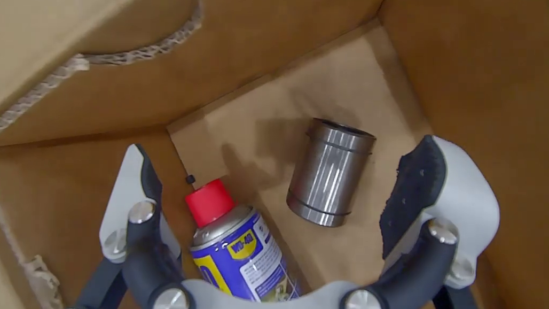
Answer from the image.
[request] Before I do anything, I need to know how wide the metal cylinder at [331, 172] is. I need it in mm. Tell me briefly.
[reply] Just about 46 mm.
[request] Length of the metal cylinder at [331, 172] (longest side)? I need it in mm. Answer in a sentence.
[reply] I'd guess 71 mm.
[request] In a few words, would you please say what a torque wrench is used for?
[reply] Tightening fasteners to a set torque
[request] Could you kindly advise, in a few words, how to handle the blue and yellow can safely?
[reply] Grip gently; don't puncture or crush
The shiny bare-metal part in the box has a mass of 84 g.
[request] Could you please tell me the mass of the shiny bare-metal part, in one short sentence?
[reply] The shiny bare-metal part has a mass of 84 g.
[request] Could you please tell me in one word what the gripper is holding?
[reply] Nothing
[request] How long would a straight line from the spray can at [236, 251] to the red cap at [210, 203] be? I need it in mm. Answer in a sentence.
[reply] I'd say 43 mm.
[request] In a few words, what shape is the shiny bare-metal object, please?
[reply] A hollow cylinder
